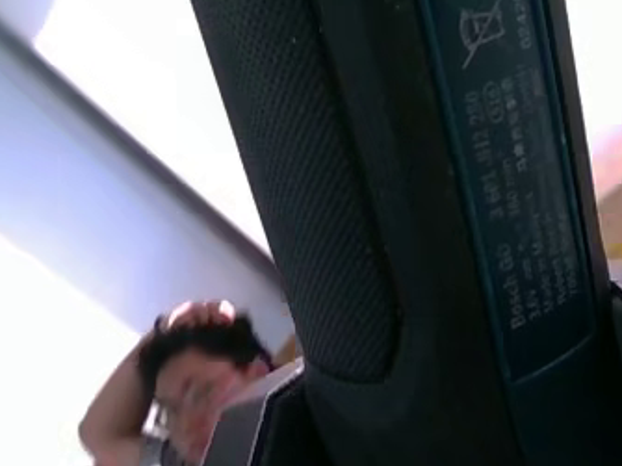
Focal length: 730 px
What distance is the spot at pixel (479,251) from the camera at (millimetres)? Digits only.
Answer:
62
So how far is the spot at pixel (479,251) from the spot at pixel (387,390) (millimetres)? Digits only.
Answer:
16
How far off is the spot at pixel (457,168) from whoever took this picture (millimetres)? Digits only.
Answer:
60
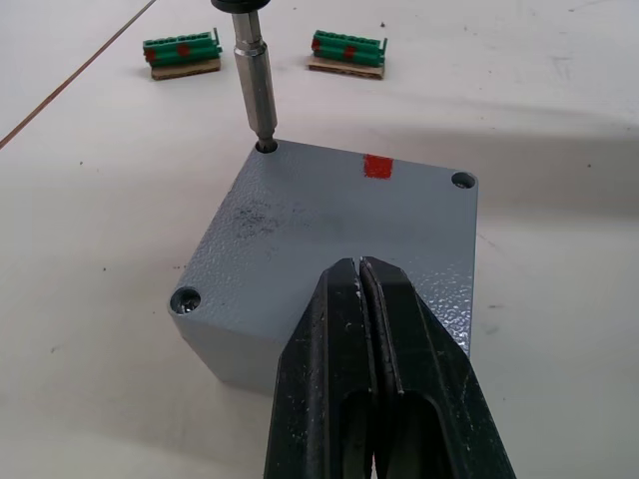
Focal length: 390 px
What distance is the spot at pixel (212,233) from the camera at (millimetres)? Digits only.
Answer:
110
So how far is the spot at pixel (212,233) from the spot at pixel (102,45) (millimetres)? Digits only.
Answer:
245
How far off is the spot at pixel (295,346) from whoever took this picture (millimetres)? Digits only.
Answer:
69
